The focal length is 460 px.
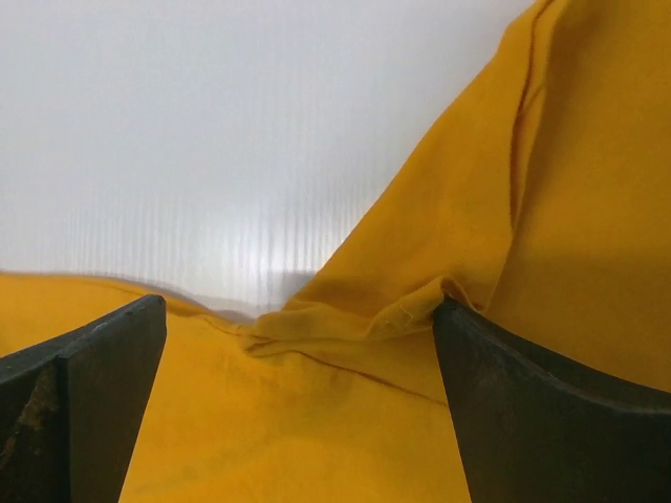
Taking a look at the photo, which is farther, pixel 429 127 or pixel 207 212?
pixel 207 212

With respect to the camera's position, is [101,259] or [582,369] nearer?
[582,369]

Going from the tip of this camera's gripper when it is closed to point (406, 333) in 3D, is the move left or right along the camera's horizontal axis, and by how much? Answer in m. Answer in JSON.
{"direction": "right", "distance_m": 0.036}

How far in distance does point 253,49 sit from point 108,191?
0.100 metres

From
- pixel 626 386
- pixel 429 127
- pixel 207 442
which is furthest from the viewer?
pixel 207 442

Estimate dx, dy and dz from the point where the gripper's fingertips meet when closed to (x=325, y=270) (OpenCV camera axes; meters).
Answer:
(0.009, -0.011, 0.016)

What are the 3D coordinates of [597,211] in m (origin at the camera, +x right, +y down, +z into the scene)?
(0.075, -0.012, 0.134)

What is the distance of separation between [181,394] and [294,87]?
0.137m

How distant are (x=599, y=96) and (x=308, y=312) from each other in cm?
11.3

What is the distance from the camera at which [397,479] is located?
0.161m

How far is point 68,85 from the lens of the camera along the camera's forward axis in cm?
22.4

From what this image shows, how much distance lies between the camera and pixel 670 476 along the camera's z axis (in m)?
0.055

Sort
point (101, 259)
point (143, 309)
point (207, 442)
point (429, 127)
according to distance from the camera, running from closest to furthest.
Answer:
1. point (143, 309)
2. point (429, 127)
3. point (207, 442)
4. point (101, 259)

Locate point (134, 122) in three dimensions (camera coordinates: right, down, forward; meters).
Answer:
(-0.094, -0.061, 0.208)

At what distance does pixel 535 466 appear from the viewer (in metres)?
0.082

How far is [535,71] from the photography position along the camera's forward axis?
0.445 feet

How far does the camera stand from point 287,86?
177 mm

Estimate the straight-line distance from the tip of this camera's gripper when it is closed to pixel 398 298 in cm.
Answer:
3.4

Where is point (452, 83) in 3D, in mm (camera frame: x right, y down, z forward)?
(39, -56, 153)

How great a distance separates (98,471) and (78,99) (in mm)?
191

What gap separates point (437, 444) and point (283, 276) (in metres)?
0.083

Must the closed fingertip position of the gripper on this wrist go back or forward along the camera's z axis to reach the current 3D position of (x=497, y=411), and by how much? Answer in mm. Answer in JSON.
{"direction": "back", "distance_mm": 50}

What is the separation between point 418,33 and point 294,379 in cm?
13.4

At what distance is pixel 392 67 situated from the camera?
0.527 ft

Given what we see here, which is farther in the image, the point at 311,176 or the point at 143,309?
the point at 311,176

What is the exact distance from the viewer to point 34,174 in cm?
23.7

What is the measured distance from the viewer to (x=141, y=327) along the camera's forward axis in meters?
0.125
